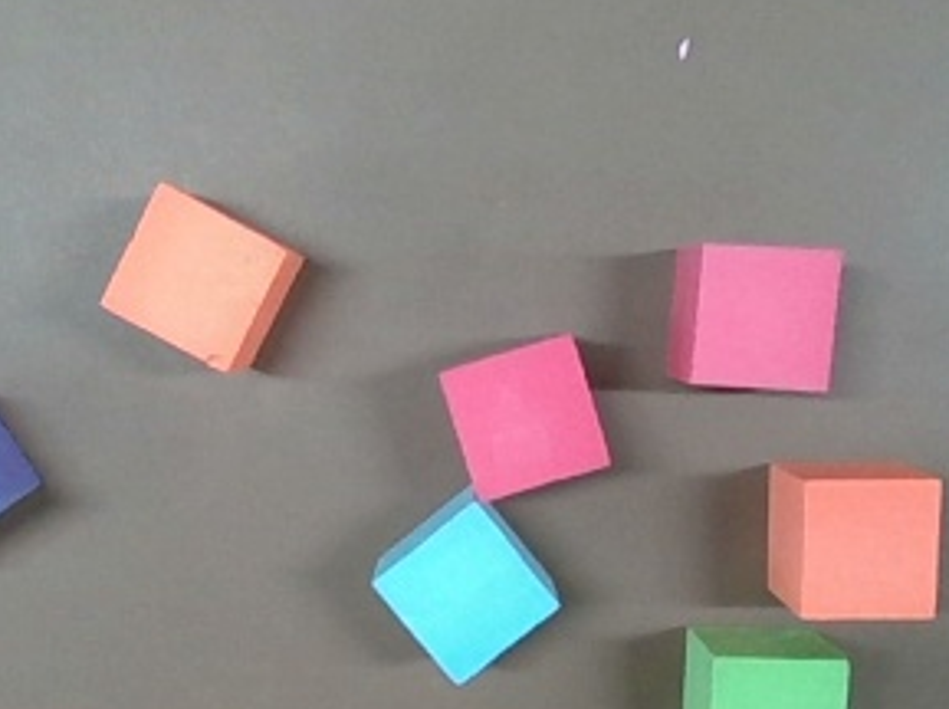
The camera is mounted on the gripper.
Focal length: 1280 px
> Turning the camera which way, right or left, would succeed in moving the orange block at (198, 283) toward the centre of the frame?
left
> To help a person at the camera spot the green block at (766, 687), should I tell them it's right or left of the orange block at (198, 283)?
right
